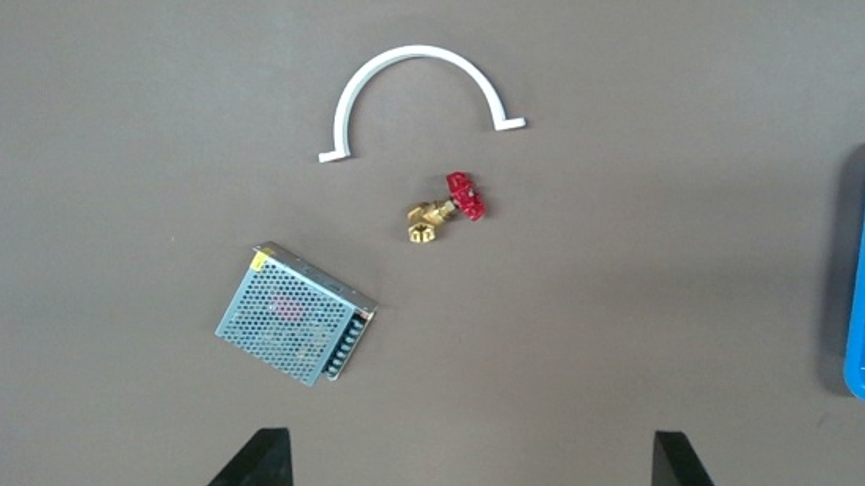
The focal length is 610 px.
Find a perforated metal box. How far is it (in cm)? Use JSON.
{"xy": [295, 317], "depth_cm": 60.3}
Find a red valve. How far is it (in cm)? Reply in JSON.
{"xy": [464, 196], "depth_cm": 57.0}
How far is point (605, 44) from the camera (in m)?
0.586
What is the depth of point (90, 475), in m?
0.672
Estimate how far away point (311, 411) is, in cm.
65.5
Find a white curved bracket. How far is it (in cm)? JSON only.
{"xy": [408, 52], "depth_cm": 57.3}
